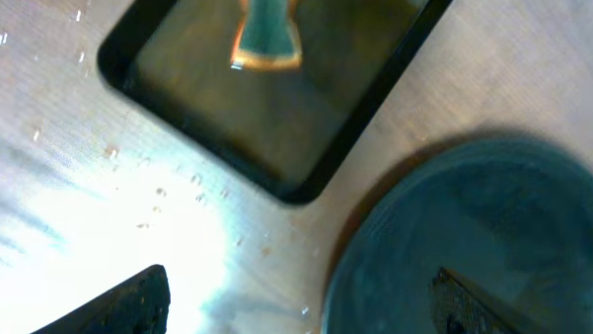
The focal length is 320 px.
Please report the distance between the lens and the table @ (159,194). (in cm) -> Approximately 26.8 cm.
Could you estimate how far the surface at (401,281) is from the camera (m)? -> Approximately 0.309 m.
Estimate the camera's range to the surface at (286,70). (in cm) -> I'd say 27.7 cm.
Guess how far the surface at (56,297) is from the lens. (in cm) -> The camera is 25.9 cm from the surface at (56,297).
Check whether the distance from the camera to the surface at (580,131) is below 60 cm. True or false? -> True
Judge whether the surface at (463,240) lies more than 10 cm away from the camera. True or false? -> True
